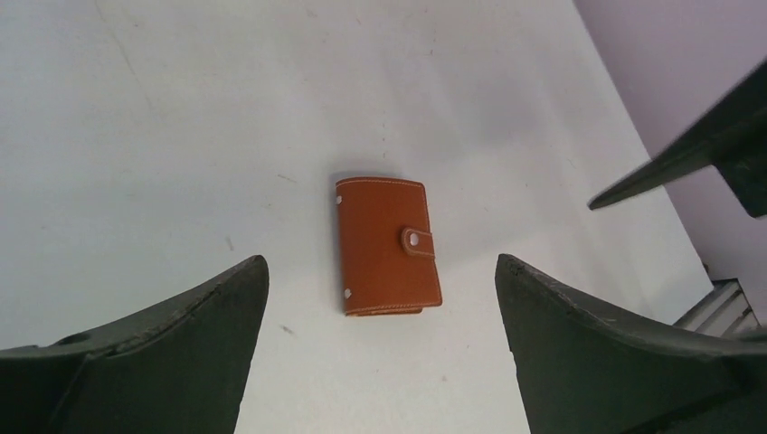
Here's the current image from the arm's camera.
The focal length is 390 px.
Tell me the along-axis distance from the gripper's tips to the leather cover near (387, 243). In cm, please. roughly 9.1 cm
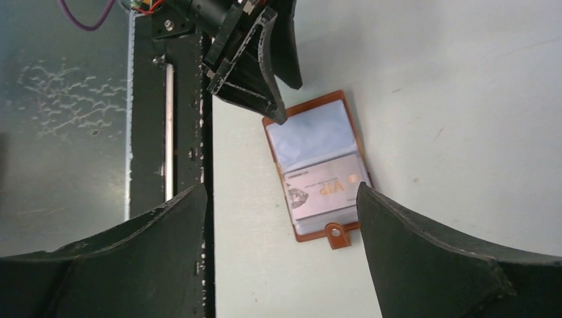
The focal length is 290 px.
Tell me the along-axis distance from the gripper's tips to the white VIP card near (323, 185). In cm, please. roughly 10.1 cm
